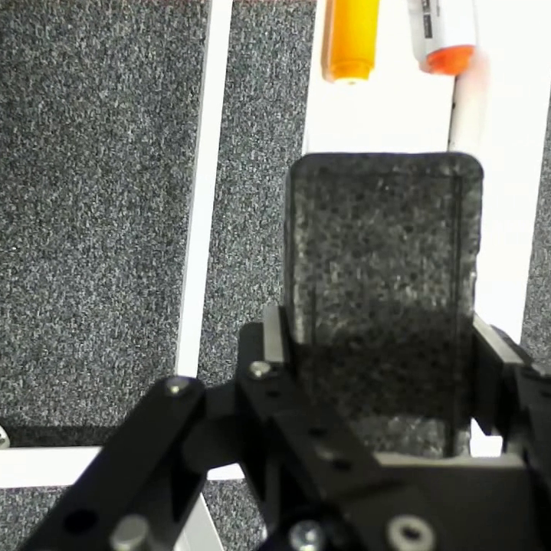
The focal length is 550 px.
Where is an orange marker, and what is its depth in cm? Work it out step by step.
Location: (351, 46)
Edge pixels: (327, 39), (374, 41)
Apparent size = sqrt((374 - 327)^2 + (41 - 39)^2) = 47 px
Real size ≈ 1.7 cm
Depth = focal length * real size / apparent size = 550 * 1.7 / 47 = 19.9 cm
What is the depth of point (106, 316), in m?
0.88
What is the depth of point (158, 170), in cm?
87.9
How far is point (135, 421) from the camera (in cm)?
10.6
